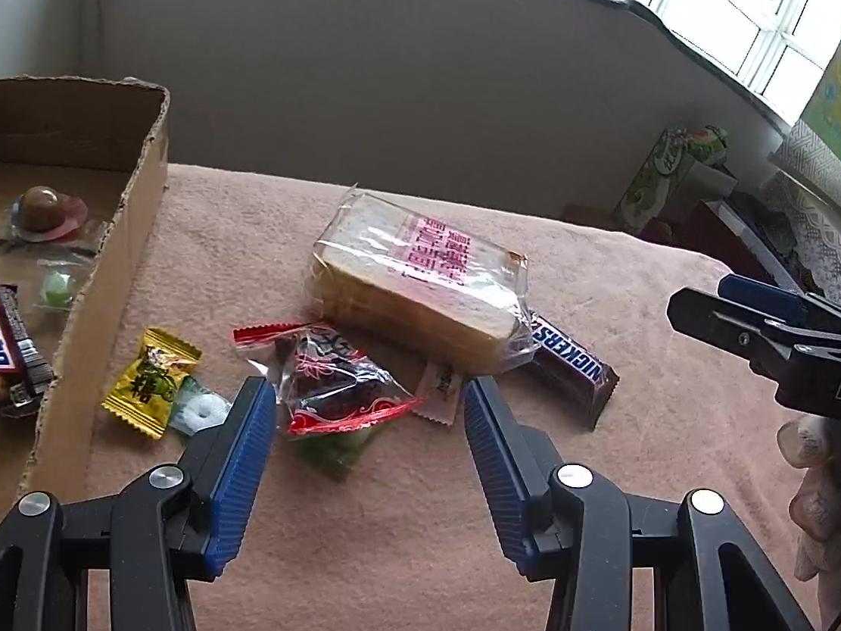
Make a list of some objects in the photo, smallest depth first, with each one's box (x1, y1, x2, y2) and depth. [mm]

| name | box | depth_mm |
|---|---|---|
| red clear snack packet | [233, 322, 419, 437] | 172 |
| yellow candy packet | [102, 328, 201, 439] | 173 |
| green round candy | [41, 270, 77, 308] | 183 |
| brown round candy | [18, 186, 65, 233] | 205 |
| packaged bread loaf | [310, 191, 534, 375] | 221 |
| snickers bar | [527, 314, 619, 430] | 231 |

